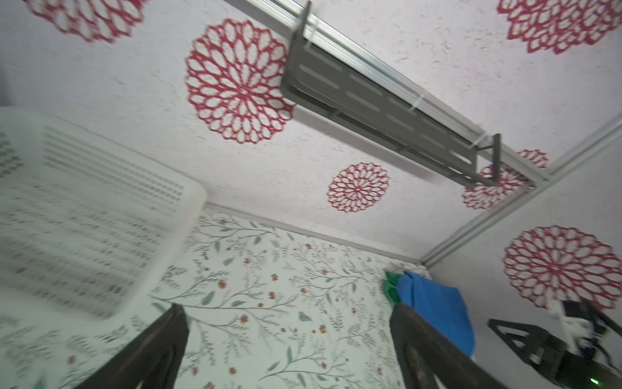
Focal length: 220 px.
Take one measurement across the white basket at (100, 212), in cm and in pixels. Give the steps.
Actual span ~ 30.3 cm
Edges: (93, 322), (103, 138)
Span in the image = sqrt((103 - 93)**2 + (322 - 138)**2) = 184 px
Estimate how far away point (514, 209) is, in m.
0.661
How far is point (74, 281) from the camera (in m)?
0.333
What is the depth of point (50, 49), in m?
0.345
